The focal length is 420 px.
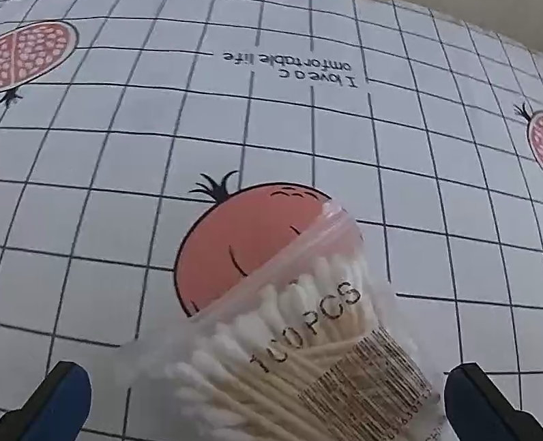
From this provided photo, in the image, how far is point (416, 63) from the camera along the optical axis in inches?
8.79

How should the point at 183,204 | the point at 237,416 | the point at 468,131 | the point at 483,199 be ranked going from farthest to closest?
1. the point at 468,131
2. the point at 483,199
3. the point at 183,204
4. the point at 237,416

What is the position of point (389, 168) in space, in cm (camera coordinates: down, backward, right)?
(-2.3, -17.9, 5.2)

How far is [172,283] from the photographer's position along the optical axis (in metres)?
0.14

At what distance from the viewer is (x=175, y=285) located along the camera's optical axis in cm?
13.9

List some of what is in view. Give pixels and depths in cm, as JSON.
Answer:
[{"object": "pomegranate tablecloth", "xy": [63, 201], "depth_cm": 14.8}]

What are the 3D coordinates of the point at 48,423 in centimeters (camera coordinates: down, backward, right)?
(4.5, -7.6, -5.0)

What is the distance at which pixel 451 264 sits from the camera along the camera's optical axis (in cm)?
16.0

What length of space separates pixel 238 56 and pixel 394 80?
3.29 inches

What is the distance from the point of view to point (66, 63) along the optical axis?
186mm

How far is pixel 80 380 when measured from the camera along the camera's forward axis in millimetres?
96

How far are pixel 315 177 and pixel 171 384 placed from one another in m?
0.10

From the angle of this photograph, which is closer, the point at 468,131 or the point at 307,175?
the point at 307,175

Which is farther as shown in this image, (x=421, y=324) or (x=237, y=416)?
(x=421, y=324)

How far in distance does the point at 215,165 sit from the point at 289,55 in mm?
83

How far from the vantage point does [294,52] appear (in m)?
0.21

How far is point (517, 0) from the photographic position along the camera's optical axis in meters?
0.31

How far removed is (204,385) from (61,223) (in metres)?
0.09
